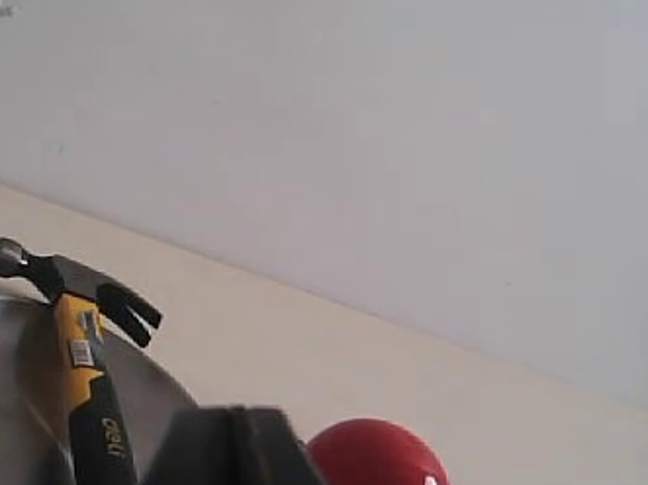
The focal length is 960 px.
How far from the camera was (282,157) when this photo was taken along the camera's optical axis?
758 mm

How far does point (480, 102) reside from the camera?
78.7 centimetres

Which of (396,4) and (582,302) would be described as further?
(582,302)

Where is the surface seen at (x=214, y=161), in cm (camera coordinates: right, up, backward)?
(-8.5, 6.3, -74.1)

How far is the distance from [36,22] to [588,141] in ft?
1.547

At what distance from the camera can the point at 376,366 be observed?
0.801 meters

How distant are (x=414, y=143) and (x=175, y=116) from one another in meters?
0.201

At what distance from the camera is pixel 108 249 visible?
705mm

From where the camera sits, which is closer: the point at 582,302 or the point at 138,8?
the point at 138,8

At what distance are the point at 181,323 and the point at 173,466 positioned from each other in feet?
1.916

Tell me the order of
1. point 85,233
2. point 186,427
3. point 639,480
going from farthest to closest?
point 639,480 > point 85,233 > point 186,427

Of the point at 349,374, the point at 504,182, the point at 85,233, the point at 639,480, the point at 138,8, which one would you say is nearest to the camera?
the point at 138,8

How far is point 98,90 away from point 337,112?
187 mm

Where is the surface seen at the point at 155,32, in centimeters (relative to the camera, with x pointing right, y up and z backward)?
(-11.7, 14.7, -66.3)

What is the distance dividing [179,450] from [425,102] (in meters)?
0.689

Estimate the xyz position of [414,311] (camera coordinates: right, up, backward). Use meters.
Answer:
(0.082, -0.064, -0.904)

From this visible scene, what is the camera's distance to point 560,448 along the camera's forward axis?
873 mm

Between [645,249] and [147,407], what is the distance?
1.872ft

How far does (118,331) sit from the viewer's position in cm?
59.6

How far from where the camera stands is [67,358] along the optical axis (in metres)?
0.504

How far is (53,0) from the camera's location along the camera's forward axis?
62.8 cm

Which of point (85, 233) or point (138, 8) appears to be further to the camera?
point (85, 233)

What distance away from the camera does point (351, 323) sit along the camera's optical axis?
2.782 ft
